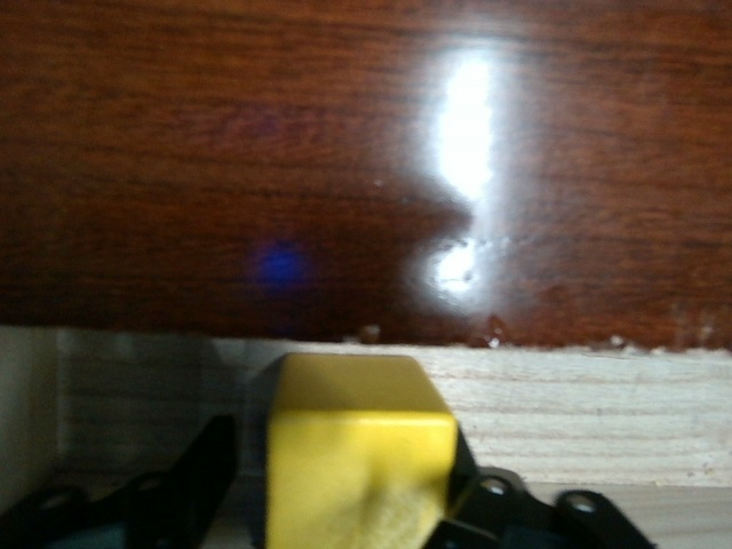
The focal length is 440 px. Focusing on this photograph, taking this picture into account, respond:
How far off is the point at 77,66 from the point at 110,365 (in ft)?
0.39

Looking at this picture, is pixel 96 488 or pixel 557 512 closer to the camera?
pixel 557 512

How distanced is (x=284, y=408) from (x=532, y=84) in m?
0.09

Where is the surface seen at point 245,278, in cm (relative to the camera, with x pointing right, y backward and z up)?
(-1.9, -6.7, 0.0)

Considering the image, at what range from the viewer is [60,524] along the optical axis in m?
0.10

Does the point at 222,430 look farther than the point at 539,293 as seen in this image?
Yes

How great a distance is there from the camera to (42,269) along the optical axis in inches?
2.51

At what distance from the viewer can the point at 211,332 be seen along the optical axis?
0.221ft

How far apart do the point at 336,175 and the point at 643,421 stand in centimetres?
17.8

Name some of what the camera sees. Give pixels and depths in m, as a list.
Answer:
- block [353,458]: 0.112 m

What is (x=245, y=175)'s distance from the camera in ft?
0.21

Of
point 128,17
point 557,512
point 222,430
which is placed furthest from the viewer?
point 222,430

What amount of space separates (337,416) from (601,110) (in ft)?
0.29

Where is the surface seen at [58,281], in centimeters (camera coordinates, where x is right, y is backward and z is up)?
(-4.5, -6.4, -0.1)

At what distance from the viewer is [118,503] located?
107 millimetres

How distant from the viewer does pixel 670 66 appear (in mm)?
71

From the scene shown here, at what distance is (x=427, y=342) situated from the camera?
2.80 inches

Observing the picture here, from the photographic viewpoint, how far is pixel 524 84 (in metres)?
0.07
